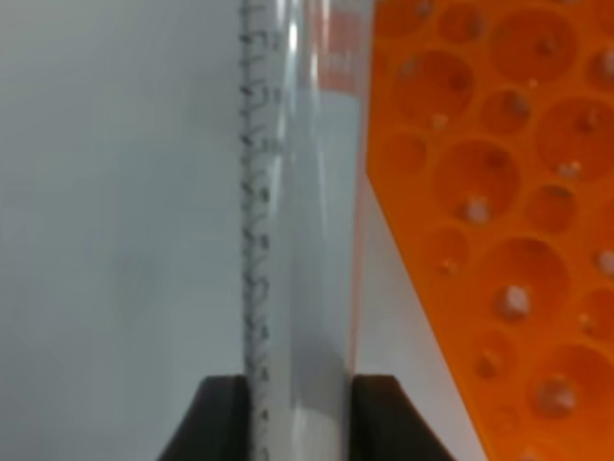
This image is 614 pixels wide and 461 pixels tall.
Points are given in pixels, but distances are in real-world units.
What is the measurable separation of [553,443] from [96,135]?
0.215 m

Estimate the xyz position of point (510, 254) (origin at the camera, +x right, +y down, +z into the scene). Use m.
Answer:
(0.070, 0.008, 0.293)

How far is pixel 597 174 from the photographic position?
0.294 m

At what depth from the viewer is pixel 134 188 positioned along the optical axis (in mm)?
351

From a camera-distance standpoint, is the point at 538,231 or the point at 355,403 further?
the point at 538,231

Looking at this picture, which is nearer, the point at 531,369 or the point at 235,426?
the point at 235,426

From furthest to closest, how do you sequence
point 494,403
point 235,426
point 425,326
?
point 425,326, point 494,403, point 235,426

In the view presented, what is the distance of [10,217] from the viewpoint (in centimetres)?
35.5

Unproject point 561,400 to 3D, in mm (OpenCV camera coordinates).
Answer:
(83, 55, 281)

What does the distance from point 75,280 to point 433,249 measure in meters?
0.151

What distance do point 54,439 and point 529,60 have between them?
0.767 ft

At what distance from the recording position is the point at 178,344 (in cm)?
34.1

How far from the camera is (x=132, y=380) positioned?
34.0 centimetres

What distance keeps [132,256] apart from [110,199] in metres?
0.026

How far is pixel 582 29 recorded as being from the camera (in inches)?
11.61

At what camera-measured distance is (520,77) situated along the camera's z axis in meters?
0.299

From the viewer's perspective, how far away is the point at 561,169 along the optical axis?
0.294m
